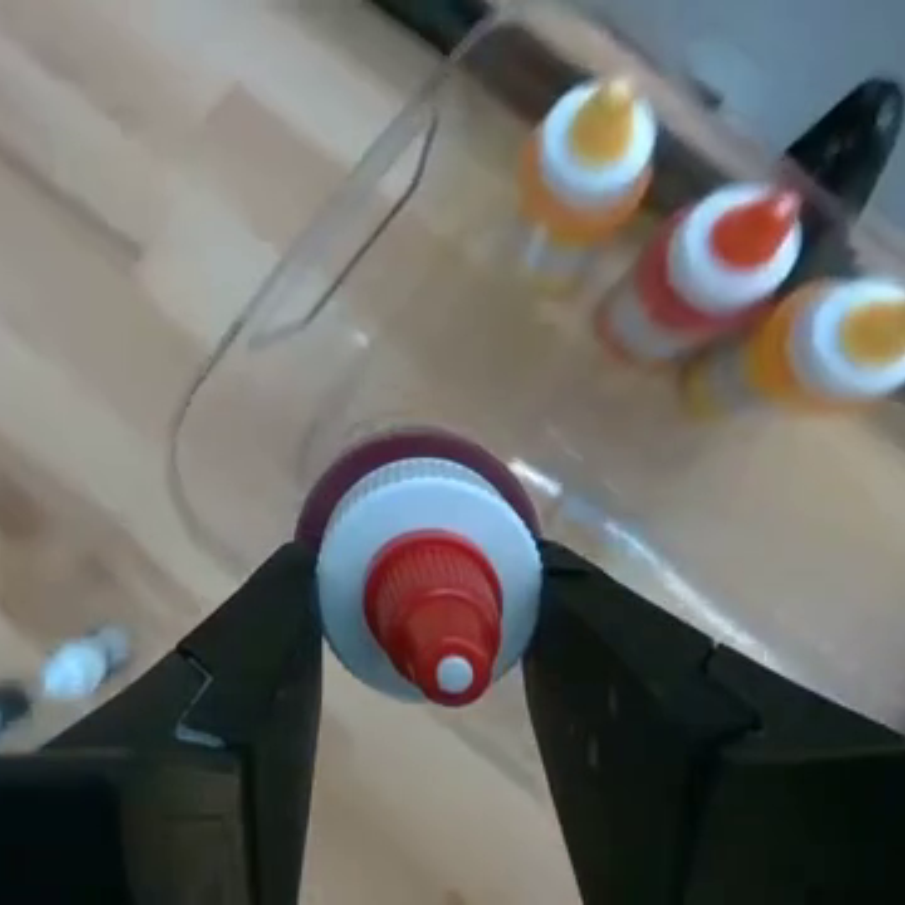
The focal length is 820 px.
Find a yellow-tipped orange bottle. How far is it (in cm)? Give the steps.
Position in the image: (840, 348)
Edges: (809, 288), (821, 411)
Apparent size = √((821 − 809)² + (411 − 288)²) = 124 px
Real size ≈ 3.1 cm
Distance = focal length × real size / apparent size = 820 × 3.1 / 124 = 20.5 cm
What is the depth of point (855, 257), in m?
0.264
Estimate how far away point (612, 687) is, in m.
0.080
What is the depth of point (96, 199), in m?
0.318
